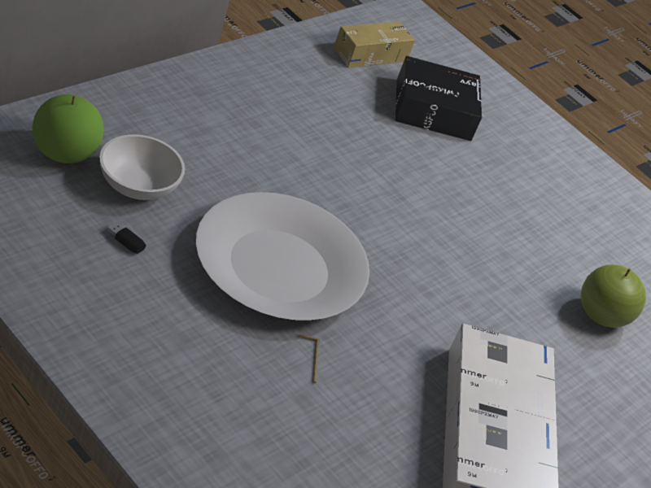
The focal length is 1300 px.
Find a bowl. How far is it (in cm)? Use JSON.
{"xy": [141, 166], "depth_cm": 132.9}
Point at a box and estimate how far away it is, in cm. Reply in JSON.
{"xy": [439, 98], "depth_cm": 150.2}
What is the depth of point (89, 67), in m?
1.913
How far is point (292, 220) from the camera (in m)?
1.323
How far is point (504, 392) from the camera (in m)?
1.188
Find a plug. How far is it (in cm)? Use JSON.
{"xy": [127, 237], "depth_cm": 124.1}
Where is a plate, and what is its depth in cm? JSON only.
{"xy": [282, 255], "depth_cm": 129.1}
